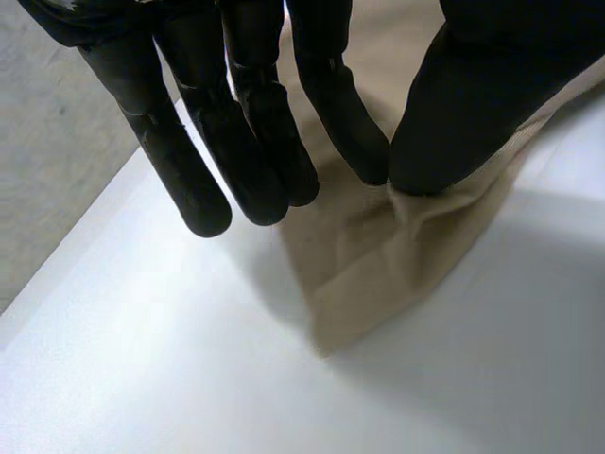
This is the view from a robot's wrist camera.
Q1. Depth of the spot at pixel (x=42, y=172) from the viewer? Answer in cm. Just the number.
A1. 49.0

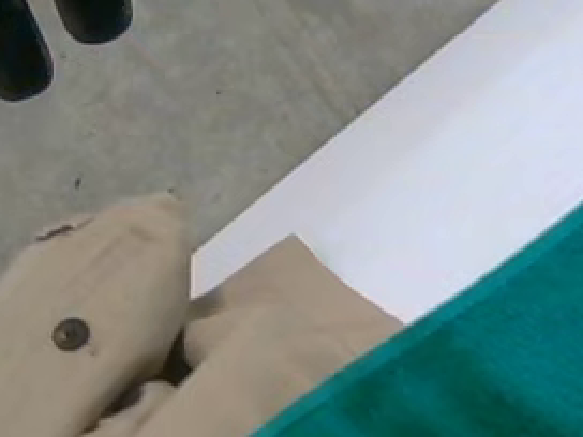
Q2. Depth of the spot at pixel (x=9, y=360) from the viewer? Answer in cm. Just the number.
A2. 36.7

